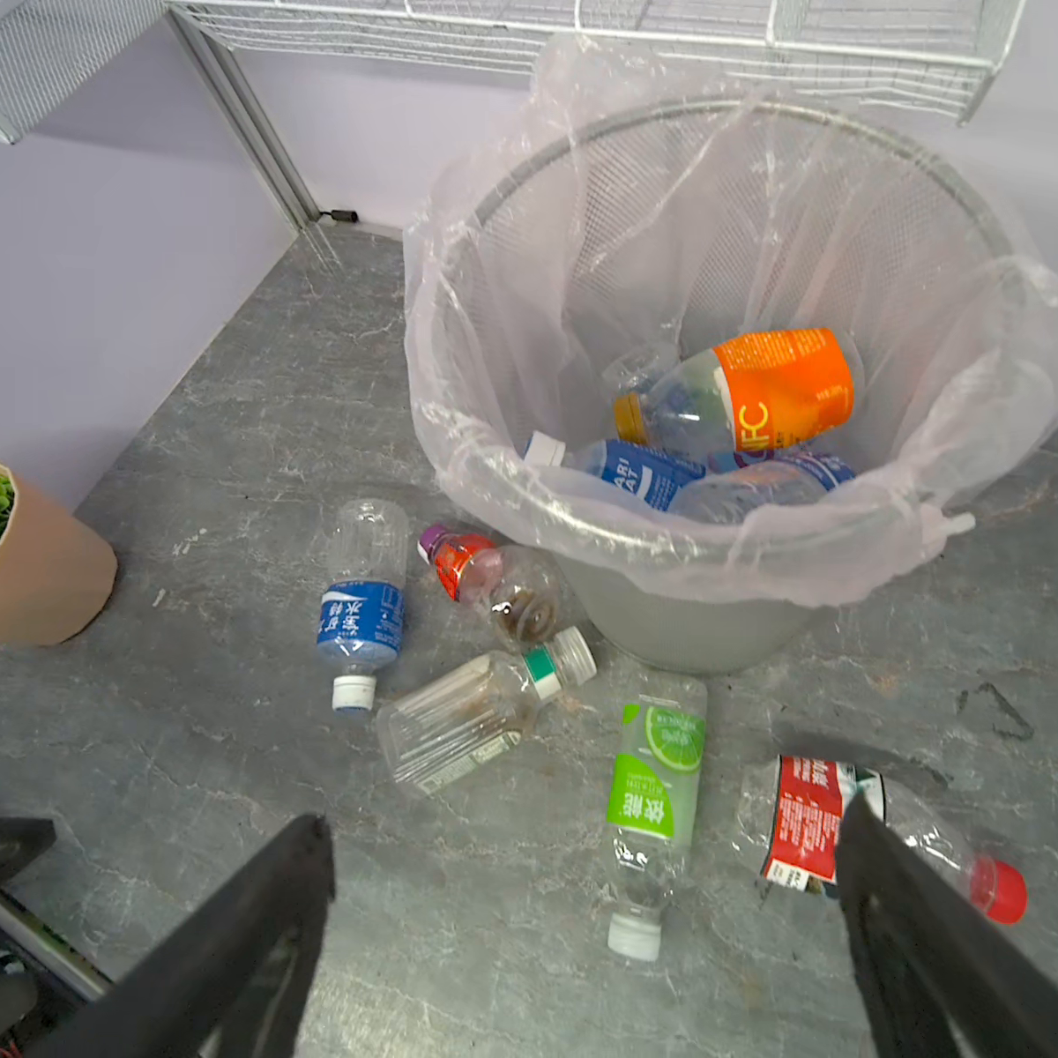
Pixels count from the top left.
1. Hooking the blue-labelled bottle @ <359, 633> and towing it leftward across the picture would take it which way, away from the centre or toward the centre?
Away from the centre.
2. Suppose the picture is shown in a mirror. Does the plant pot @ <41, 582> then appear on the right?
Yes.
3. Would turning the camera left swing it toward or away from the blue-labelled bottle @ <359, 633>?
Toward.
4. If the robot turned its wrist camera as little as possible so that the plant pot @ <41, 582> ended up dead centre, would it turn left or right?
Left.
